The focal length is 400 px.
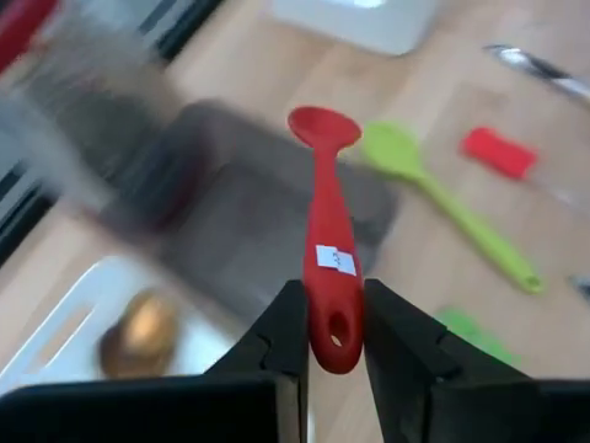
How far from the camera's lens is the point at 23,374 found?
26.9cm

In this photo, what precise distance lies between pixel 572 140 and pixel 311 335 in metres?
0.373

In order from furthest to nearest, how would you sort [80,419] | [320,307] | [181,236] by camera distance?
[181,236] > [320,307] > [80,419]

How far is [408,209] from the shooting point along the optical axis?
1.129ft

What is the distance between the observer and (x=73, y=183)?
0.993 feet

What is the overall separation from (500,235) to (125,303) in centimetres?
31.0

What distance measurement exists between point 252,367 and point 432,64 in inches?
16.14

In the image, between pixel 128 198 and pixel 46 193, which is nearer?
pixel 128 198

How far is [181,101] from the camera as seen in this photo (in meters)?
0.357

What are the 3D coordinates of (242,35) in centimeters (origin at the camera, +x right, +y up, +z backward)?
(-6.0, 21.4, -45.8)

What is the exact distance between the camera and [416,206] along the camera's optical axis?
1.129 feet

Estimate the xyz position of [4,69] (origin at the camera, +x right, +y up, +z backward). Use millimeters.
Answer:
(-159, 83, -218)

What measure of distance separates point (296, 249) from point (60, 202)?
254 mm

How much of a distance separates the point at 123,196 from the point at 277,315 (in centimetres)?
26.8

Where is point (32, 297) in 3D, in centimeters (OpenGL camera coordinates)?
(-24.7, -7.1, -37.2)

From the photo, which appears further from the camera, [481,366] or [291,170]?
[291,170]

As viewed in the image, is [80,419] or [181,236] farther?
[181,236]

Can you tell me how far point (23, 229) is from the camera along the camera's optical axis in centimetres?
39.7

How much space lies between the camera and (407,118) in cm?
38.0

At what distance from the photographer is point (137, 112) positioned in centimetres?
31.1

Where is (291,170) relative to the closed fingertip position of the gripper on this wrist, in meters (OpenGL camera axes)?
(-0.014, 0.064, -0.231)

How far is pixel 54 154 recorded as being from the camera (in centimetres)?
27.1

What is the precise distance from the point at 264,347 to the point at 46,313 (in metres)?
0.377

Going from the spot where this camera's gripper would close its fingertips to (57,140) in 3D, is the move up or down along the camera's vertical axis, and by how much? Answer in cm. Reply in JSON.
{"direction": "up", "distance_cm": 7.4}

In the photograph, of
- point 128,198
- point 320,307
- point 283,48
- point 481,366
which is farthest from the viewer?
point 283,48

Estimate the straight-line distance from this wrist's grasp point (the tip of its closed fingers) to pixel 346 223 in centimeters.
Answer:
2.5

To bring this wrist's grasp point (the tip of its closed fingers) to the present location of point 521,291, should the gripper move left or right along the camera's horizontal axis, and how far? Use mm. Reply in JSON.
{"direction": "right", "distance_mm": 163}
